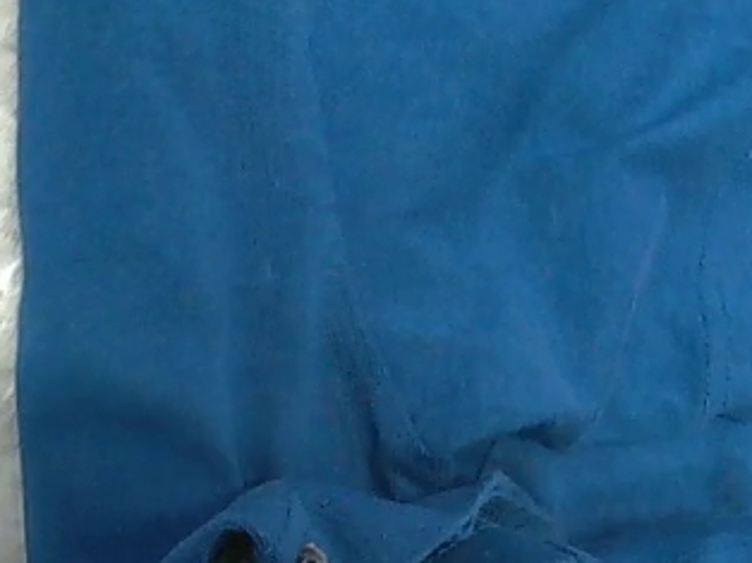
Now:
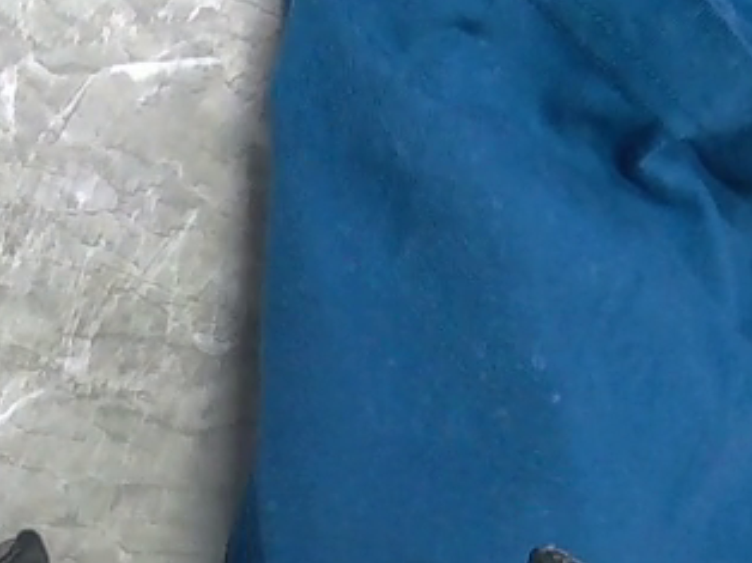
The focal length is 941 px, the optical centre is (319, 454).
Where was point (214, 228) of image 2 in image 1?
out of view
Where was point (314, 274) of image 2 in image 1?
out of view
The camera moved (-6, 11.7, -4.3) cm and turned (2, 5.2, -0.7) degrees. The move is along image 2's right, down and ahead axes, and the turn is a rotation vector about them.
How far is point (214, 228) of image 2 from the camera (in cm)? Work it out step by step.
In image 1: out of view, so can't triangulate
Estimated depth: about 20.4 cm
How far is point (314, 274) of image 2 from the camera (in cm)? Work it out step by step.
In image 1: out of view, so can't triangulate
Estimated depth: about 20.0 cm
